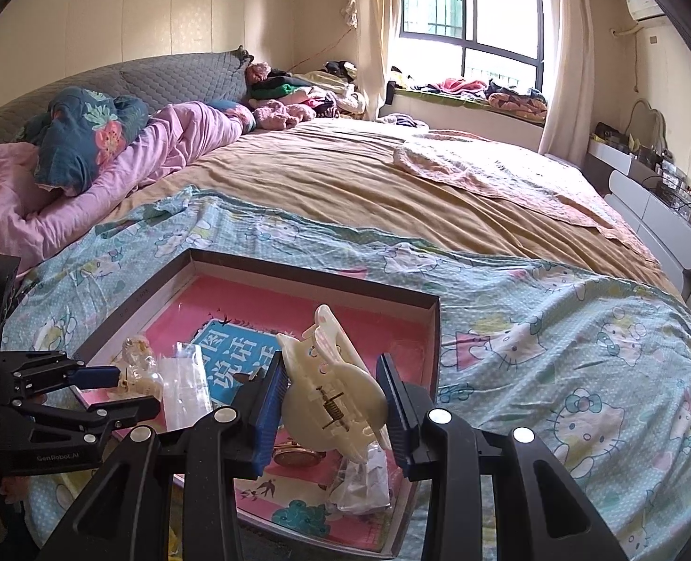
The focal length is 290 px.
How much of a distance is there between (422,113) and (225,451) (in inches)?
112.32

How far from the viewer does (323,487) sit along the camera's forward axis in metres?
0.16

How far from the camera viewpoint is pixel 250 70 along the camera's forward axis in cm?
165.1

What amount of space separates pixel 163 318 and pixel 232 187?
1.438ft

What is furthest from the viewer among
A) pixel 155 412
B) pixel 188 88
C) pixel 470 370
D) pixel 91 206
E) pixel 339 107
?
pixel 339 107

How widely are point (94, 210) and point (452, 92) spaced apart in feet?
9.47

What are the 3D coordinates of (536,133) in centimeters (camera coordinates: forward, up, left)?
(191.9, 132.0, -172.5)

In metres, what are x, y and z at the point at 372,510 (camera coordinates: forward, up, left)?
(0.132, -0.137, -0.018)

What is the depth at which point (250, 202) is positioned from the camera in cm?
54.6

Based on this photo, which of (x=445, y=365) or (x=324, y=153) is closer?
(x=445, y=365)

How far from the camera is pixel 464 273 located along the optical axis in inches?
13.81

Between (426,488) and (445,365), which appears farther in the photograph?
(445,365)

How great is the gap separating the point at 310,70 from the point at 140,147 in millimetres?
2332

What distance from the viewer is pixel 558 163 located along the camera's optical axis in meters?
1.14

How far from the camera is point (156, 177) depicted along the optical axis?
2.395 ft

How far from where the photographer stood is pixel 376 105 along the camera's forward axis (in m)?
2.10

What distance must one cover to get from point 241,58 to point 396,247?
2.18m

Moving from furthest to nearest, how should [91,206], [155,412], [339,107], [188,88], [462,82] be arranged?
[462,82] → [339,107] → [188,88] → [91,206] → [155,412]

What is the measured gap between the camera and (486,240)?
0.43 metres

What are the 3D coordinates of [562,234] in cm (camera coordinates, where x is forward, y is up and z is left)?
(45.2, 9.5, -43.4)

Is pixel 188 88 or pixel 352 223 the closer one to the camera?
pixel 352 223

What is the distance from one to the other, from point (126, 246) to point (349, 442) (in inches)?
20.44

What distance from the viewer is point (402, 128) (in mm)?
1311
